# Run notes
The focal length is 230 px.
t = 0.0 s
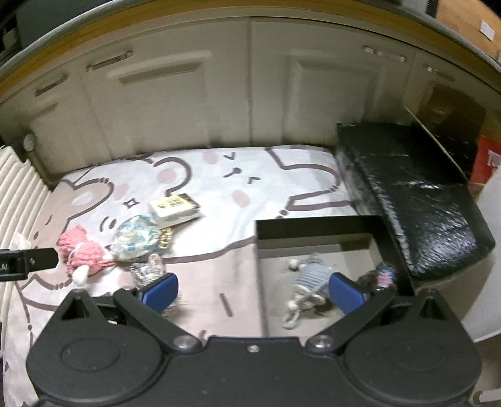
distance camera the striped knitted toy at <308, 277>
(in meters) 0.269
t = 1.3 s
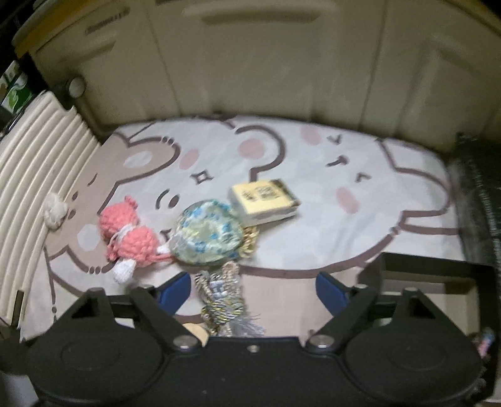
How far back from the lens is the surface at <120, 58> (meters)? 0.304
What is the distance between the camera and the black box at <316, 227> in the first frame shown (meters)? 0.324
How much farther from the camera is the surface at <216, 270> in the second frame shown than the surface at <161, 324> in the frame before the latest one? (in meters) 0.201
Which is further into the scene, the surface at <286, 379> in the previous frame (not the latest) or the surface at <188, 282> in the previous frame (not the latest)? surface at <188, 282> in the previous frame (not the latest)
